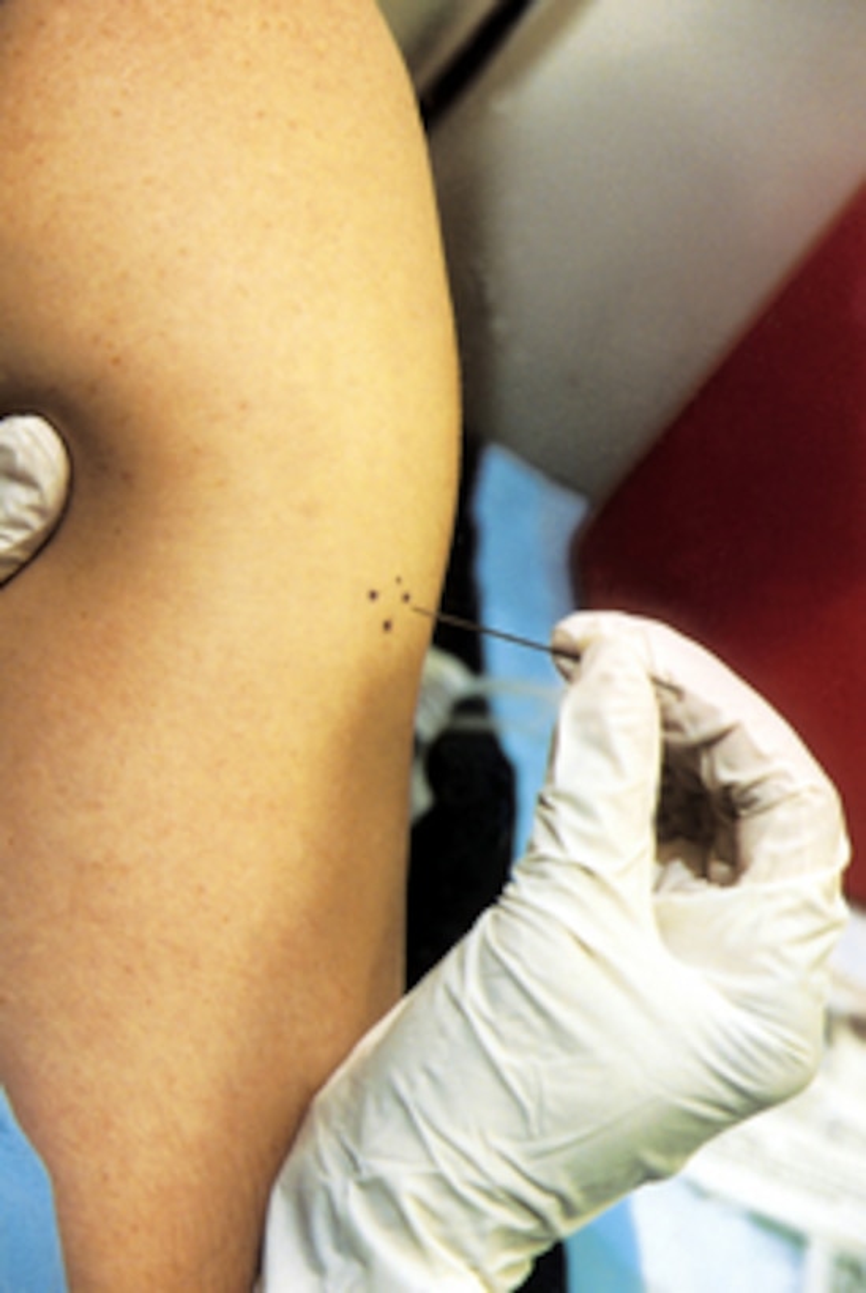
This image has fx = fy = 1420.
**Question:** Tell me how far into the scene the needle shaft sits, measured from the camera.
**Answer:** It's about 30.1 centimeters away.

